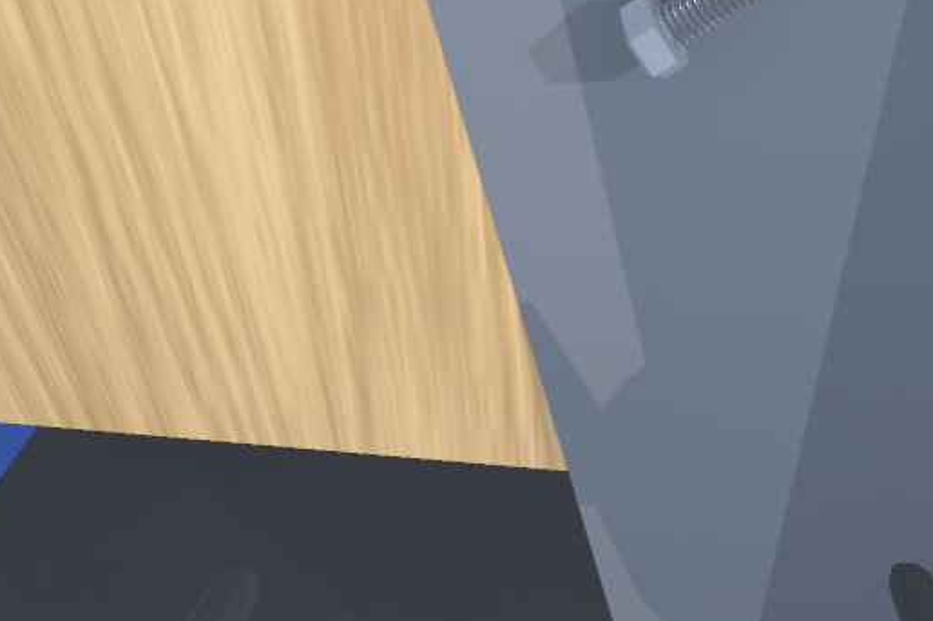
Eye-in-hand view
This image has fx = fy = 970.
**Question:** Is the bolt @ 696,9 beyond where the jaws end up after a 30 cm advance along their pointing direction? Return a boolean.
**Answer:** false

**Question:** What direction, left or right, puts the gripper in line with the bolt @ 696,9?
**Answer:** right

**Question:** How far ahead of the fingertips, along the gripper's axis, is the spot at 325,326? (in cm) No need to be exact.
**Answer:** 17

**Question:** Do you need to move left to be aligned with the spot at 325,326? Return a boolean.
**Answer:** true

